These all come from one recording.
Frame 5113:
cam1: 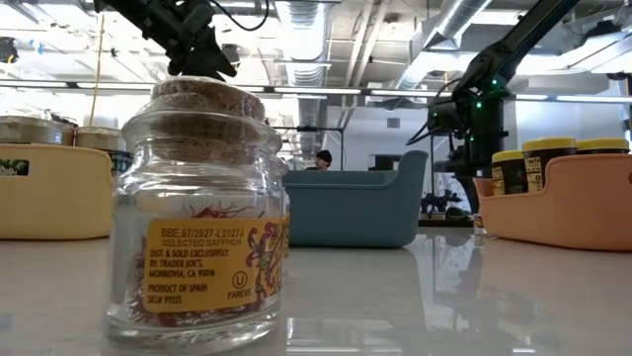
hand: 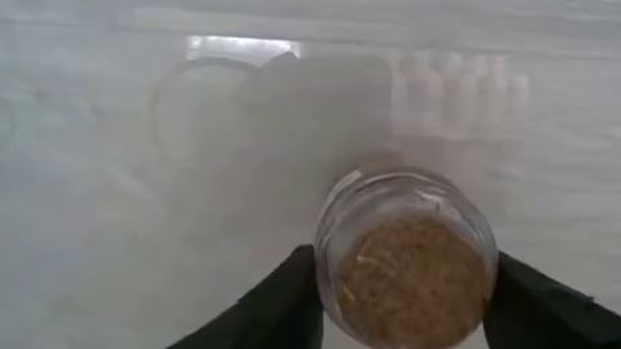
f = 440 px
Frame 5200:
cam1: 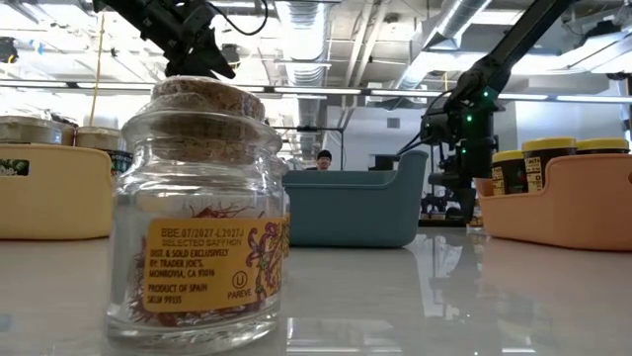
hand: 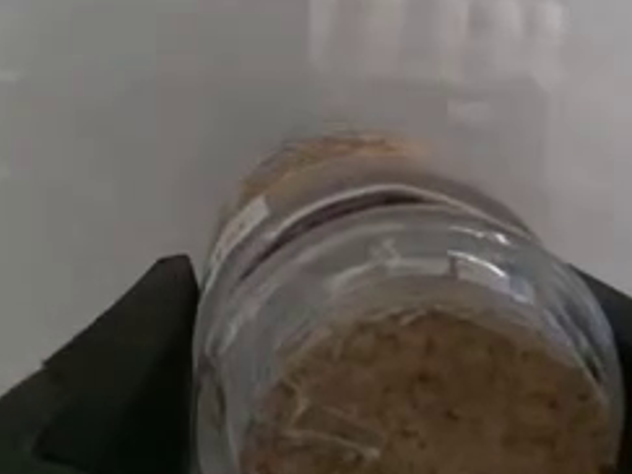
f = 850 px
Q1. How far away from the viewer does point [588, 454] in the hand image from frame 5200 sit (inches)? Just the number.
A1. 3.0

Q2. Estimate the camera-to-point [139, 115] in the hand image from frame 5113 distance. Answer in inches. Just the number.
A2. 5.6

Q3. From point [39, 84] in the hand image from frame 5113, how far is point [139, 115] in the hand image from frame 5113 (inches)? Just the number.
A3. 1.2

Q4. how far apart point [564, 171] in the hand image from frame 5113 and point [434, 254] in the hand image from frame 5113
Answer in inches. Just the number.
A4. 3.2

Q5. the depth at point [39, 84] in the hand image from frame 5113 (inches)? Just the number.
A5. 5.6

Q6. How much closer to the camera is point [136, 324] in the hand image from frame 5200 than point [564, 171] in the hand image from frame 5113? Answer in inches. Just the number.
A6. 1.9

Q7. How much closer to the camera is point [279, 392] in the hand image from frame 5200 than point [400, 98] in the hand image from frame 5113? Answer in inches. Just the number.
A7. 2.5

